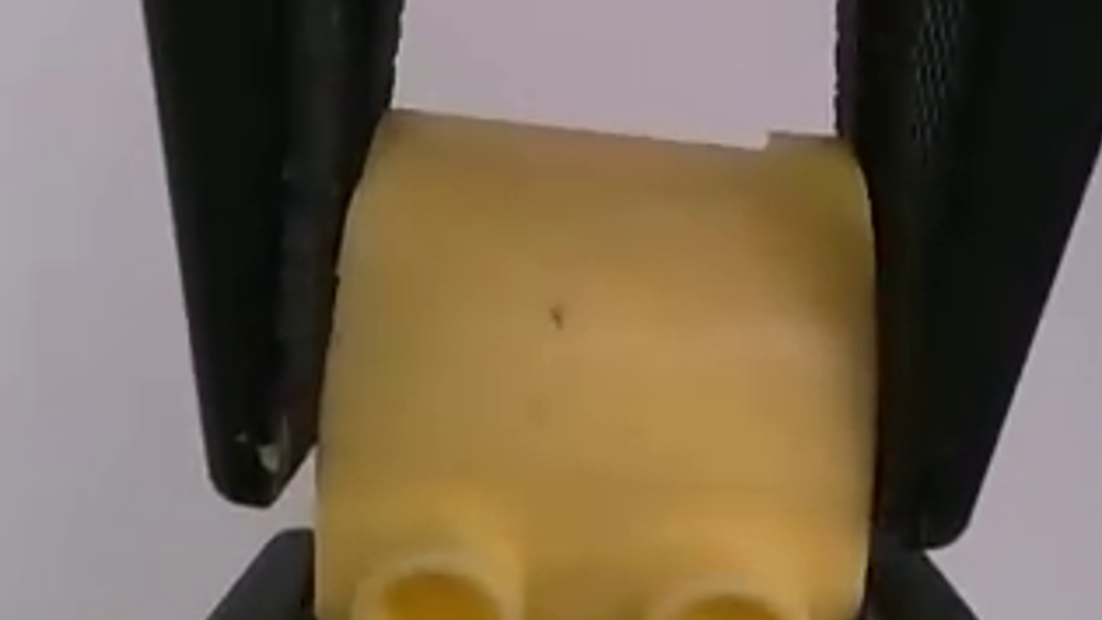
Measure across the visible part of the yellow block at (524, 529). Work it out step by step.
Actual size ≈ 3.1 cm
Endpoints: (316, 520), (868, 546)
Size in the image = √((868 − 316)² + (546 − 520)²) = 553 px
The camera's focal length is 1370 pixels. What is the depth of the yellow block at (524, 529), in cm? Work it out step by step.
Distance from the camera = focal length × actual size ÷ size in the image = 1370 × 3.1 ÷ 553 = 7.7 cm
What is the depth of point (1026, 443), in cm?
32.9
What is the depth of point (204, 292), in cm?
7.0
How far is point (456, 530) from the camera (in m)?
0.077
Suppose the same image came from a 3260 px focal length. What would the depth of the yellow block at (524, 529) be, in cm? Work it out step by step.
Distance from the camera = focal length × actual size ÷ size in the image = 3260 × 3.1 ÷ 553 = 18.3 cm
